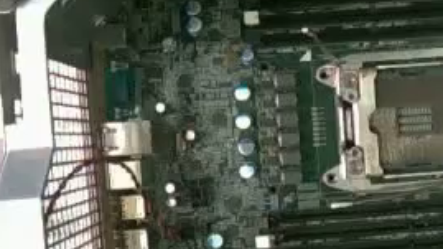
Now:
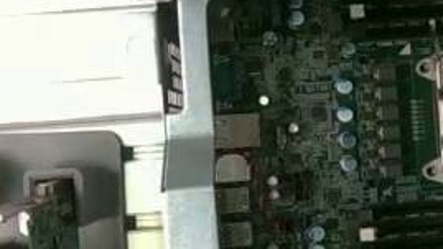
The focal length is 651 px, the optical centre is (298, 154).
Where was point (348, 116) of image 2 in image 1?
[246, 122]
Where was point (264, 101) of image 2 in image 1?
[160, 108]
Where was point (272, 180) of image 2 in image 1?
[169, 187]
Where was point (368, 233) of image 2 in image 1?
[263, 240]
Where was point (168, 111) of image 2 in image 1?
[13, 120]
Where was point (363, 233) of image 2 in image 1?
[259, 240]
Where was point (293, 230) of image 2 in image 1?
[193, 237]
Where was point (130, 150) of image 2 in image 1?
hidden
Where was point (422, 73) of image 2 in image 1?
[322, 79]
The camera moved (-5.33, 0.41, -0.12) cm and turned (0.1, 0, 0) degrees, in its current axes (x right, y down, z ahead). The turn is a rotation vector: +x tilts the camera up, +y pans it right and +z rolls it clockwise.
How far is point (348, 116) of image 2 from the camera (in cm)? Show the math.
Same point in image 1: (246, 122)
Lens distortion: small
Without the rotation = (246, 122) rotated by (-0.1, 0, 0) degrees = (246, 123)
Shift in x = 246 - 348 = -102 px
Pixels from centre = 246 - 298 = -52 px
Depth = (focal length × move right - pixels from centre × move ahead) / shift = (651 × (-5.33) - (-52) × (-0.12)) / (-102) = (-3469.83 - 6.24) / (-102) = -3476.07 / (-102) = 34.1 cm
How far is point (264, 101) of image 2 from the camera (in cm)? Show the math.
Same point in image 1: (160, 108)
Lens distortion: small
Without the rotation = (160, 108) rotated by (-0.1, 0, 0) degrees = (160, 109)
Shift in x = 160 - 264 = -104 px
Pixels from centre = 160 - 298 = -138 px
Depth = (focal length × move right - pixels from centre × move ahead) / shift = (651 × (-5.33) - (-138) × (-0.12)) / (-104) = (-3469.83 - 16.56) / (-104) = -3486.39 / (-104) = 33.5 cm
